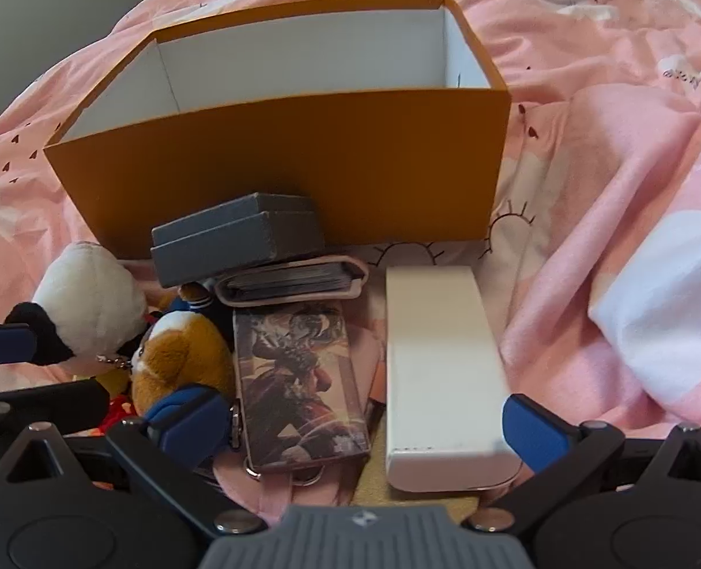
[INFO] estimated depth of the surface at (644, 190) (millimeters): 201
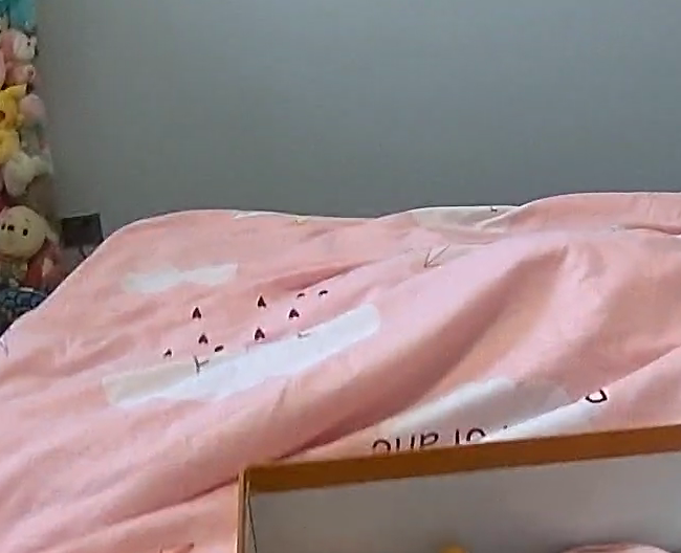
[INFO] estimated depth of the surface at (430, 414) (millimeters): 534
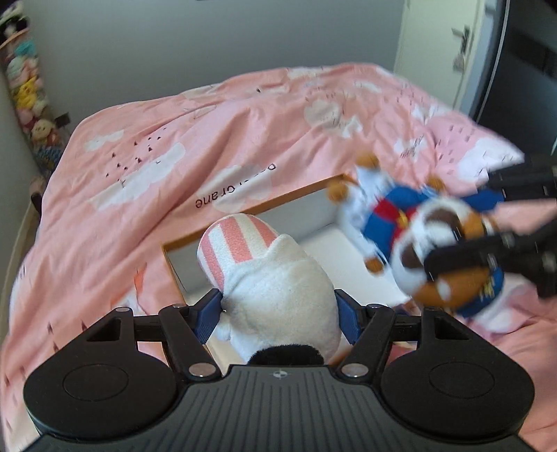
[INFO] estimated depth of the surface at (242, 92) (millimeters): 789
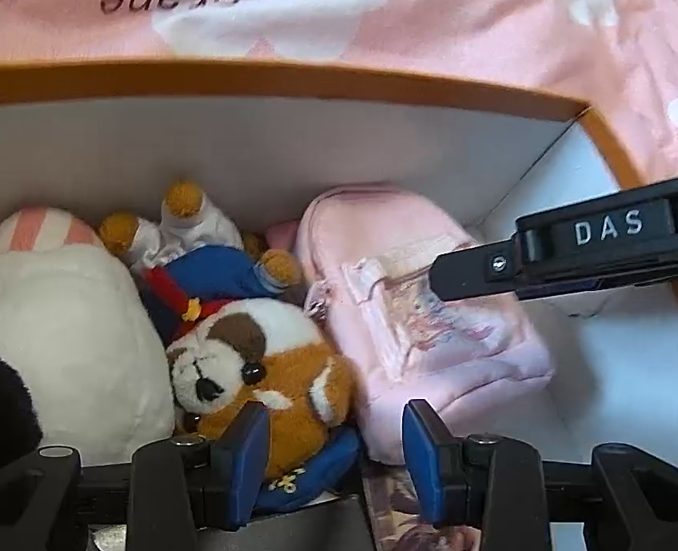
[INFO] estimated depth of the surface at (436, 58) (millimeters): 360
